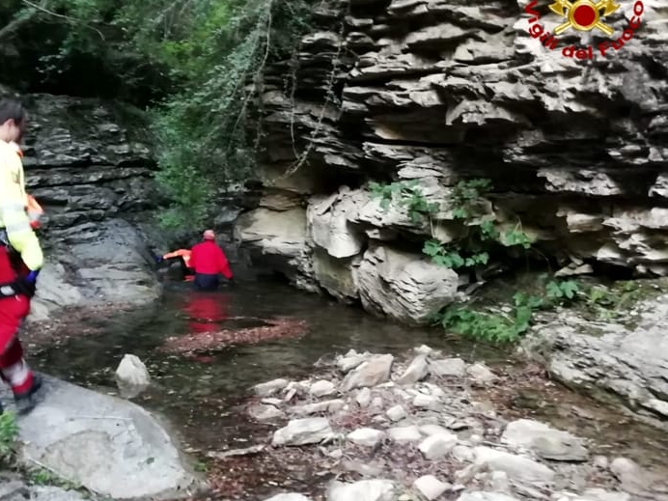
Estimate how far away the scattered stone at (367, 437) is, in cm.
423.4
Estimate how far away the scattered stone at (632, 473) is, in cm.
379.3
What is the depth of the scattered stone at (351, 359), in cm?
586.3
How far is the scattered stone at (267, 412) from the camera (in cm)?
485.9
